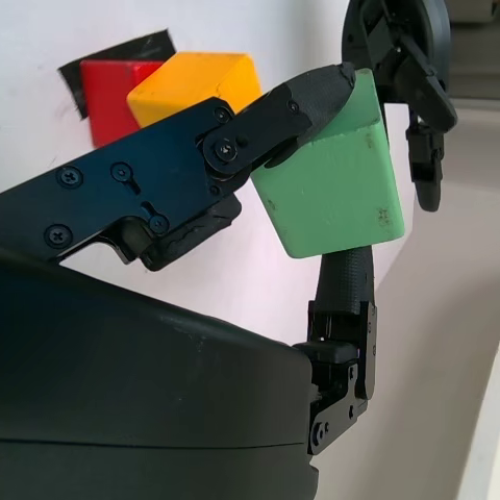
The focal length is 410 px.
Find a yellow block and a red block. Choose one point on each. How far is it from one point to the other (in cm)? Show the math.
Yellow block: pixel (193, 77), depth ≈ 19.8 cm
Red block: pixel (109, 80), depth ≈ 21.6 cm
Offset across the image ≈ 4.9 cm
Depth offset = 21.6 - 19.8 = 1.8 cm
Straight-line distance = sqrt(offset across the image^2 + depth offset^2) = sqrt(4.9^2 + 1.8^2) = 5.2 cm
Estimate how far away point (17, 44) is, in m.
0.200
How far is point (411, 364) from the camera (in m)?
0.891
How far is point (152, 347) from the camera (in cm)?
6.3
